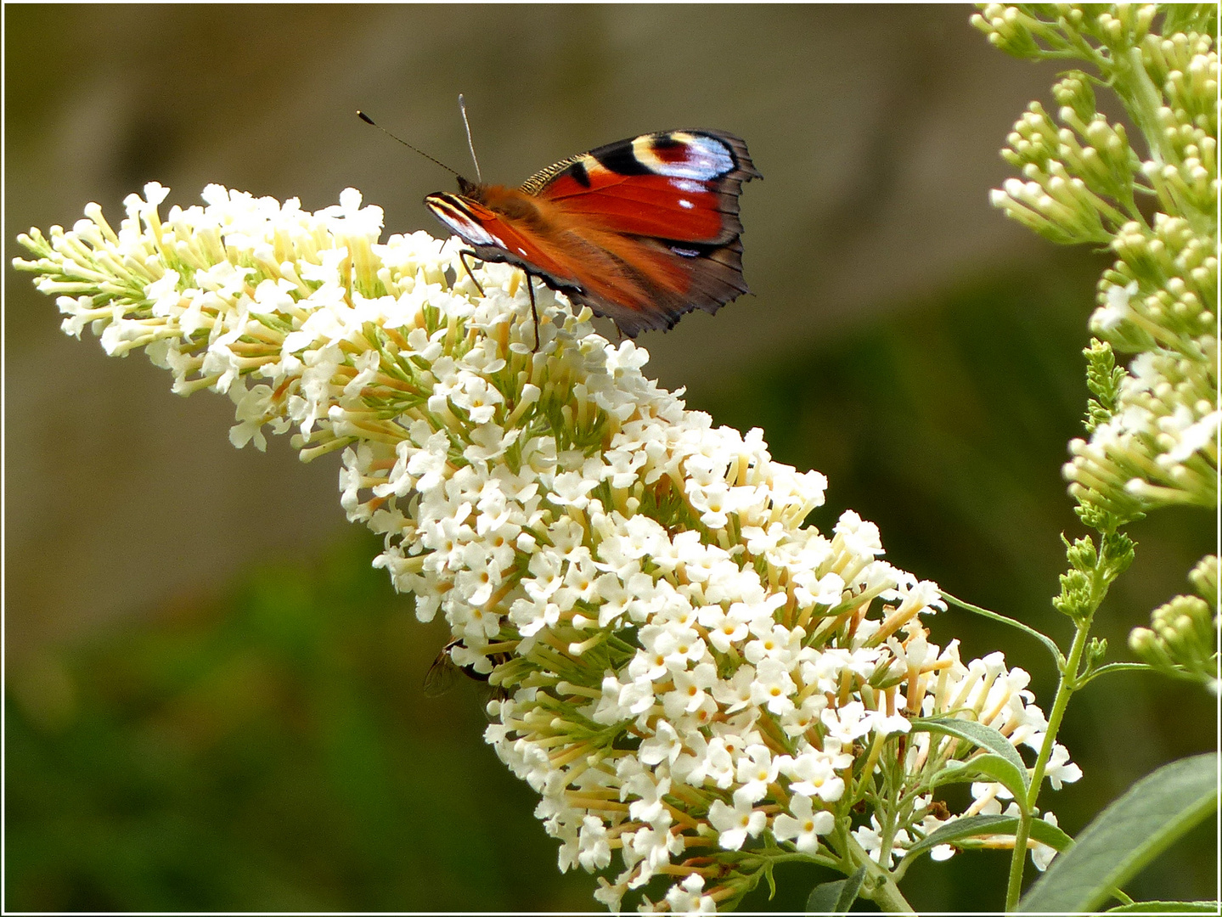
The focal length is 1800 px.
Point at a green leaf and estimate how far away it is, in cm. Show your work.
Pixel: (990, 828)
Endpoints: (908, 847), (1072, 838)
Apparent span = sqrt((1072 - 908)^2 + (847 - 838)^2) = 164 px
Actual span ≈ 1.8 cm
Depth = focal length * actual span / apparent span = 1800 * 1.8 / 164 = 19.8 cm
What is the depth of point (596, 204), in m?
0.23
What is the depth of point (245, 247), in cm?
21.6
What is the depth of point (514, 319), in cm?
21.4
